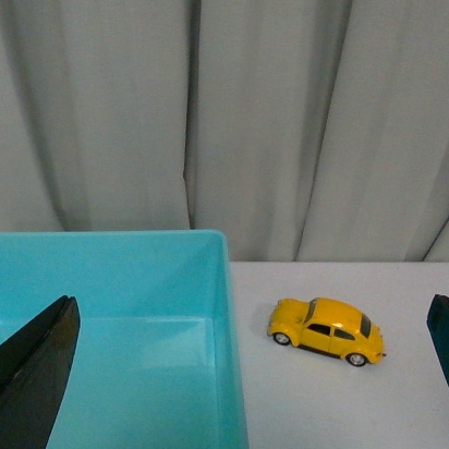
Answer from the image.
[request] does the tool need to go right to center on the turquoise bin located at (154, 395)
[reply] No.
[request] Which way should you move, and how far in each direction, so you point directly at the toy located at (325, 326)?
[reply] Right by 3.9 inches, down by 8.7 inches.
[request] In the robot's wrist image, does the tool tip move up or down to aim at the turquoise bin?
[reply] Down.
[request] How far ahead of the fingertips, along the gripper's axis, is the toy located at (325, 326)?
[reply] Roughly 8.3 inches.
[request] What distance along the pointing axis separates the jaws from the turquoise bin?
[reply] Roughly 6.4 inches.
